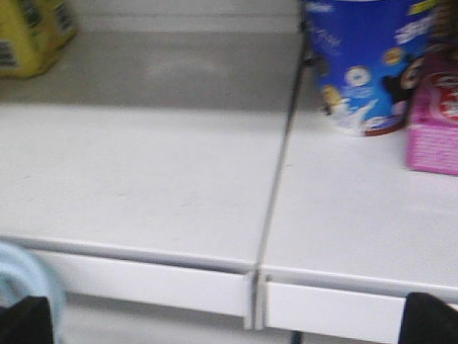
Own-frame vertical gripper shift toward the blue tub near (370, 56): up
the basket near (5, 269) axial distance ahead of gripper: 0.17m
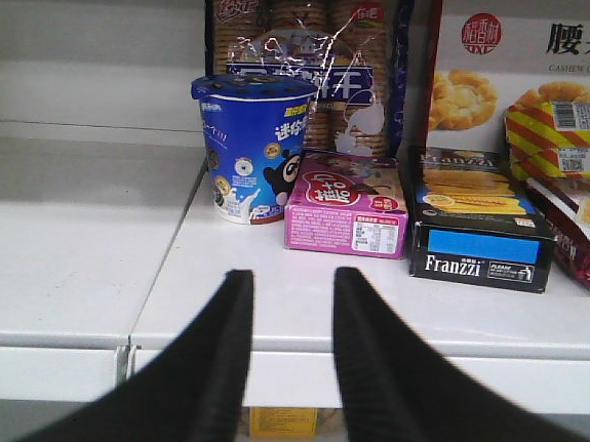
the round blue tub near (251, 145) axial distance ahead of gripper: 0.26m
